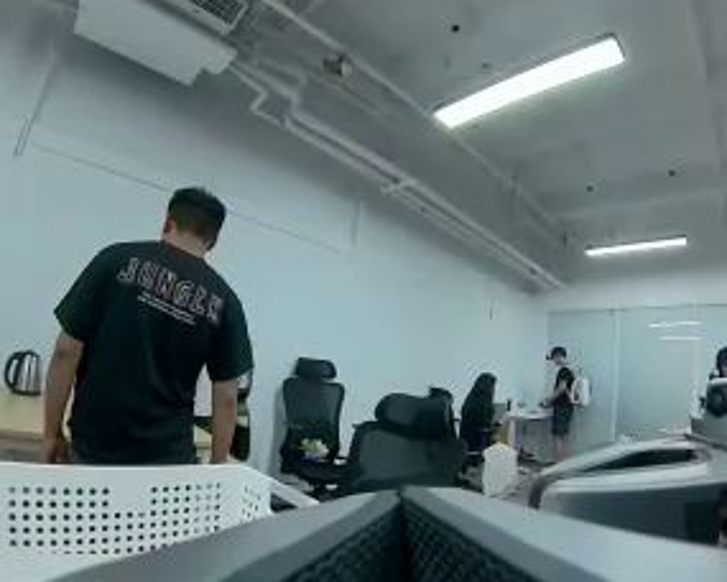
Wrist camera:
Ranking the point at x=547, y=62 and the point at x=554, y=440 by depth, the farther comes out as the point at x=554, y=440.
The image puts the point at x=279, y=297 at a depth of 307 centimetres.
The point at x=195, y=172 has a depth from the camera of 268 centimetres.
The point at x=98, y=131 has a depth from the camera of 223 centimetres.
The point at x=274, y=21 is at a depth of 245 centimetres.
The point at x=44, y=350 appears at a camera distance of 197 centimetres.
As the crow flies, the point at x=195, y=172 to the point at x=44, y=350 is 156 centimetres.
